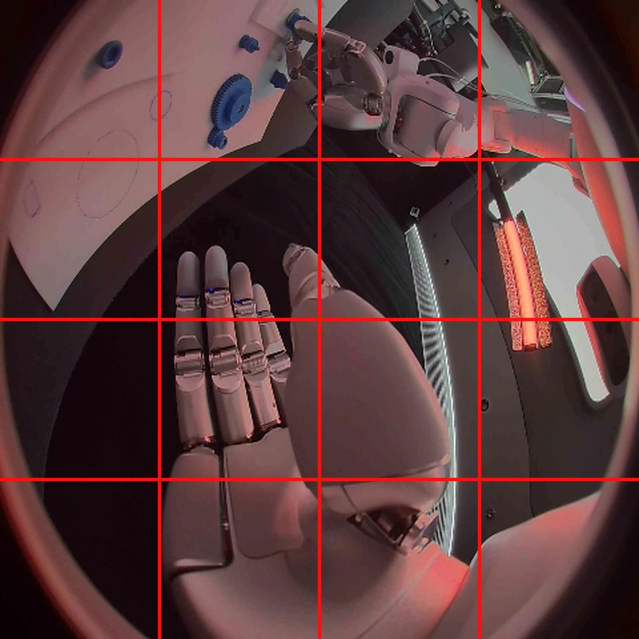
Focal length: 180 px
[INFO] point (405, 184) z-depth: 2.18 meters
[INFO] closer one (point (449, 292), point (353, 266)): Point (353, 266)
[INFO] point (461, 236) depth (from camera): 1.59 meters
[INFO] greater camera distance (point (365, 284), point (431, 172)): Point (431, 172)
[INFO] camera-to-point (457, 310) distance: 1.36 meters
